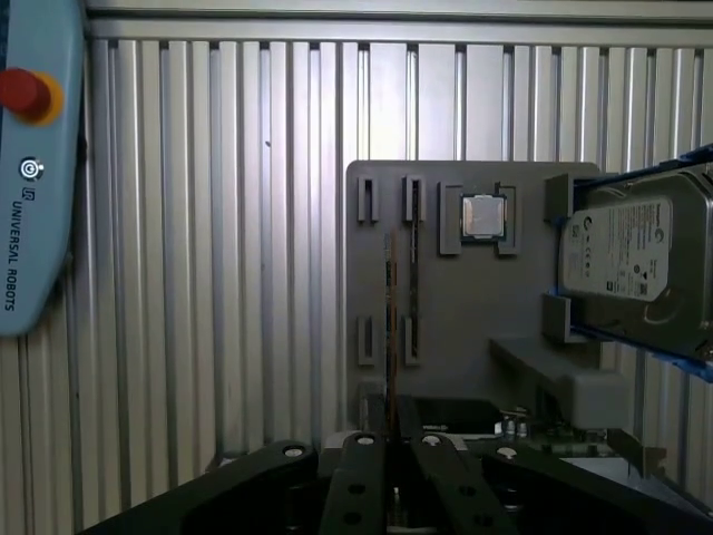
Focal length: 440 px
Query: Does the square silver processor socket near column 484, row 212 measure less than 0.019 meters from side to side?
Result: no
